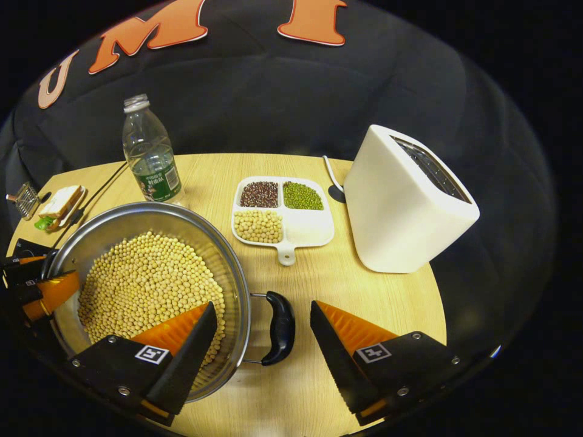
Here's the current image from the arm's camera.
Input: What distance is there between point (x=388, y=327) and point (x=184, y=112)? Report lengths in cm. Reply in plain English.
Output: The actual distance between point (x=388, y=327) and point (x=184, y=112) is close to 69 centimeters.
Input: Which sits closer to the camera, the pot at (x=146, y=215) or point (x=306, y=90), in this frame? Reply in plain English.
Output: Comparing the pot at (x=146, y=215) and point (x=306, y=90), the smaller distance from the camera belongs to the pot at (x=146, y=215).
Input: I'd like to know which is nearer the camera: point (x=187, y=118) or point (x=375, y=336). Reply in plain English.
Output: Of point (x=187, y=118) and point (x=375, y=336), the lower depth value goes to point (x=375, y=336).
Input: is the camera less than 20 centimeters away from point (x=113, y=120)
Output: no
